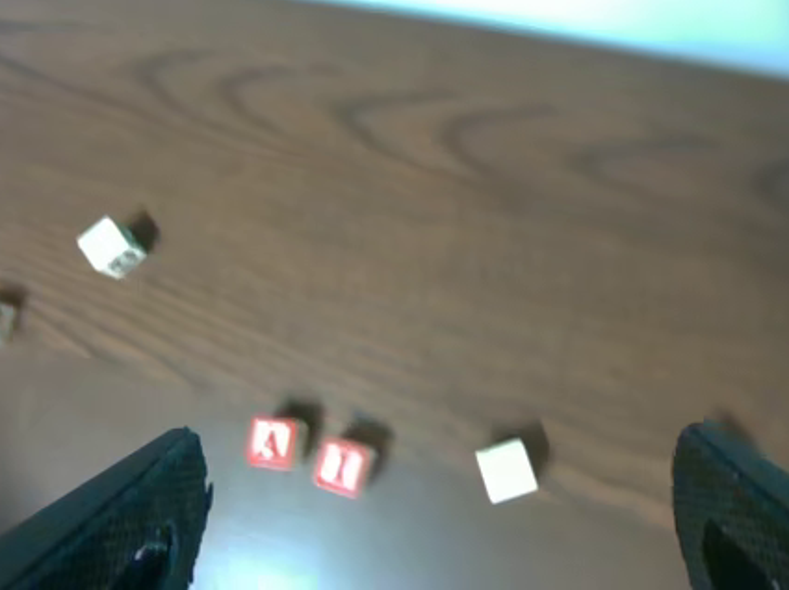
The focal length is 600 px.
Measure the sideways offset of the cube at (275,446) from the jaws. Report lengths in cm. Answer: Just about 10.5 cm left.
gripper pushed 20 cm where it points... still short of the cube at (275,446)? Answer: Yes
